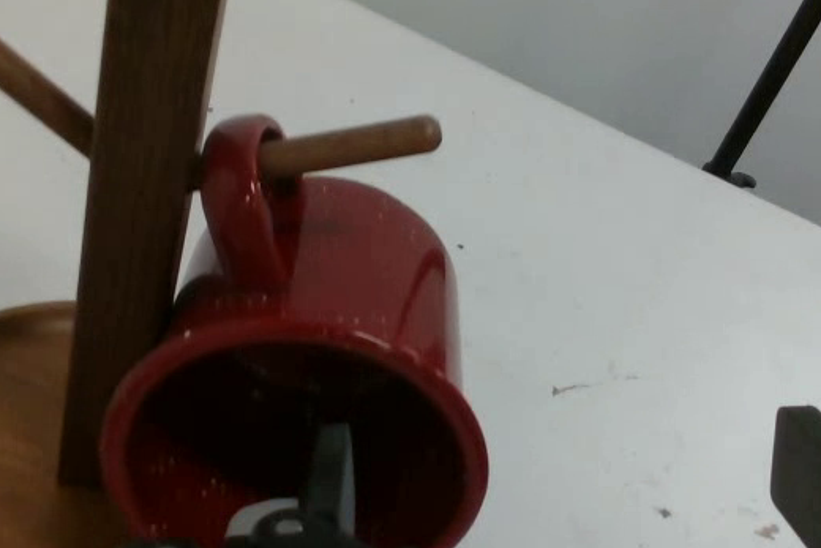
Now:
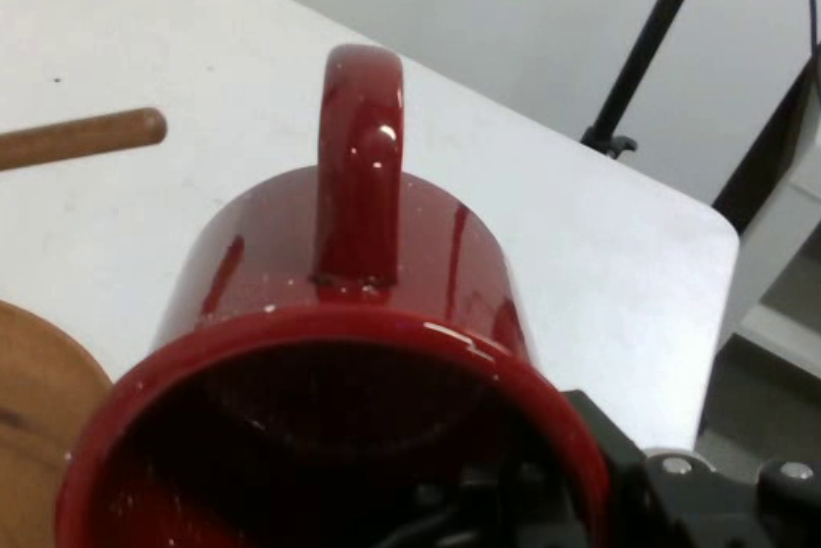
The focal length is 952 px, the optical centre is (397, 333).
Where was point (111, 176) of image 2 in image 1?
hidden
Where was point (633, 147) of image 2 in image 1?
[752, 184]
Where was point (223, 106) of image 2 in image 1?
hidden
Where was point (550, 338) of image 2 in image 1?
[711, 371]
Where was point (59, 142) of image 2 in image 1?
[333, 151]
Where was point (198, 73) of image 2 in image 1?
[339, 104]
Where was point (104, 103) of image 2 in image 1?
hidden
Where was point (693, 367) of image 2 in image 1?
out of view
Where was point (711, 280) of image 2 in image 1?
out of view
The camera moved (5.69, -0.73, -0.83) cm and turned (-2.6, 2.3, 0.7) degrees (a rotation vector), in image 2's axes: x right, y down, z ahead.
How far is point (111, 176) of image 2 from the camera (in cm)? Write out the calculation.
Match in image 1: hidden, so can't triangulate
Depth ≈ 46.5 cm
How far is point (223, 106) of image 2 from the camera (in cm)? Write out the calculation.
Match in image 1: hidden, so can't triangulate
Depth ≈ 53.3 cm
